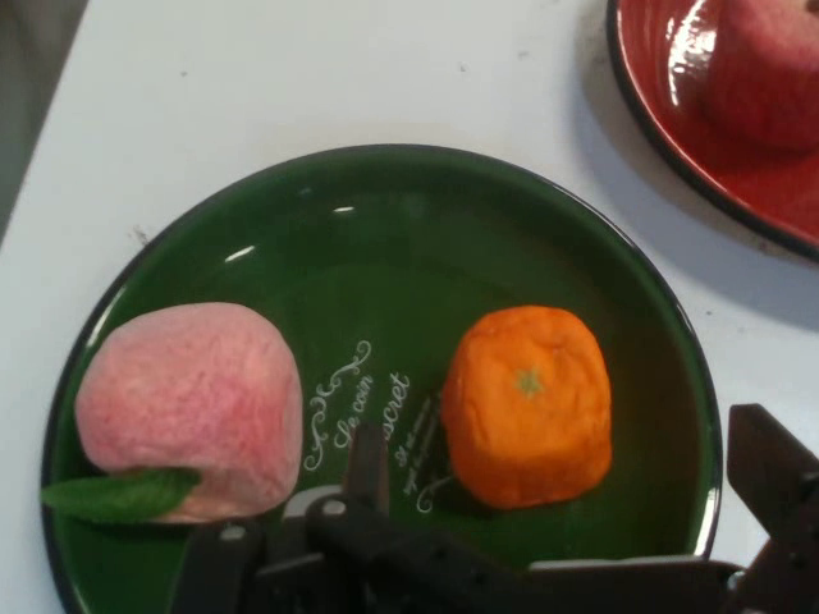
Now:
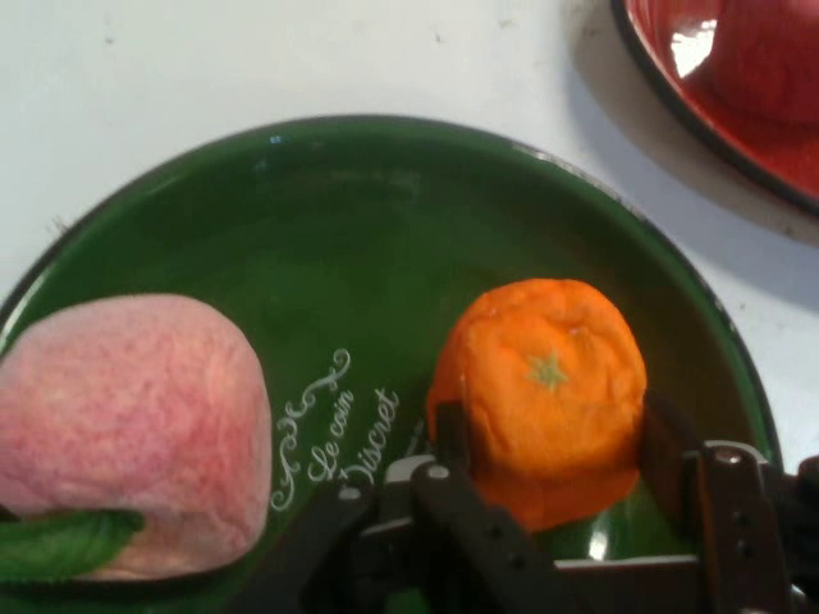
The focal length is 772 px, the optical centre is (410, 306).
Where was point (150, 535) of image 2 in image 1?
[205, 487]
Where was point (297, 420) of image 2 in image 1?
[326, 398]
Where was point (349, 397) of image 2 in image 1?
[369, 380]
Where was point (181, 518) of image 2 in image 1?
[226, 474]
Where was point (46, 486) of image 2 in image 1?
[127, 450]
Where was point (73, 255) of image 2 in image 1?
[151, 265]
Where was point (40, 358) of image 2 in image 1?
[124, 352]
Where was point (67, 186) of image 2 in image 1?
[148, 202]
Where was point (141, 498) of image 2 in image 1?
[196, 459]
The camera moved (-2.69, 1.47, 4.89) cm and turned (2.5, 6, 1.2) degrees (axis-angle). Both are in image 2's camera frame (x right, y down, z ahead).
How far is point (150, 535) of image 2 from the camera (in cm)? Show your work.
Match in image 1: (205, 487)
Lens distortion: small
Corrected for the turn = (205, 487) rotated by (-2.5, -6, -1.2) degrees = (117, 535)
Disparity in x = 117 - 150 = -33 px
Pixels from centre = 117 - 410 = -293 px
Depth = (focal length * move right - pixels from centre * move ahead) / disparity = (772 * (-2.69) - (-293) * 4.89) / (-33) = (-2076.68 - (-1432.77)) / (-33) = -643.91 / (-33) = 19.5 cm
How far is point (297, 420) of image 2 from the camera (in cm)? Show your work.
Match in image 1: (326, 398)
Lens distortion: small
Corrected for the turn = (326, 398) rotated by (-2.5, -6, -1.2) degrees = (245, 437)
Disparity in x = 245 - 297 = -52 px
Pixels from centre = 245 - 410 = -165 px
Depth = (focal length * move right - pixels from centre * move ahead) / disparity = (772 * (-2.69) - (-165) * 4.89) / (-52) = (-2076.68 - (-806.85)) / (-52) = -1269.83 / (-52) = 24.4 cm
